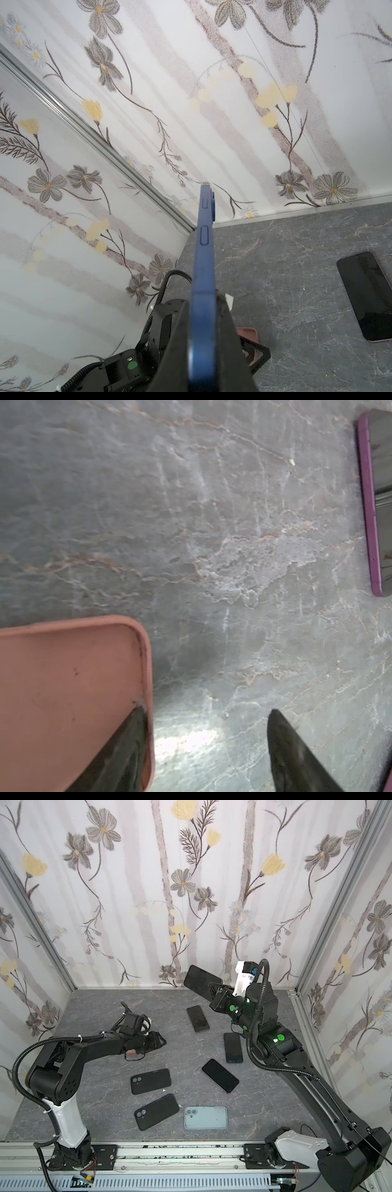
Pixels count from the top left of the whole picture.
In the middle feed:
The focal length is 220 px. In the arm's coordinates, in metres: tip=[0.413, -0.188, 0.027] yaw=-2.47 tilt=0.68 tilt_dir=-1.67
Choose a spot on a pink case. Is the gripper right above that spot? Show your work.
Pink case: at (19, 688)
Spot straight below the gripper: (186, 704)
Gap right in the picture ≈ -0.065 m
Gap up in the picture ≈ 0.020 m
Picture right, in the arm's axes = (cos(yaw), sin(yaw)) = (cos(-2.47), sin(-2.47)) = (-0.783, -0.622)
Picture up, in the arm's axes = (-sin(yaw), cos(yaw)) = (0.622, -0.783)
Move = gap right × picture right + gap up × picture up = -0.065 × (-0.783, -0.622) + 0.020 × (0.622, -0.783) = (0.063, 0.025) m
Target = tip + move = (0.413, -0.188) + (0.063, 0.025) = (0.476, -0.163) m
Distance to move = √(0.063² + 0.025²) = 0.068 m
Lined up (within 0.02 m)? 0.068 ≥ 0.02, so no
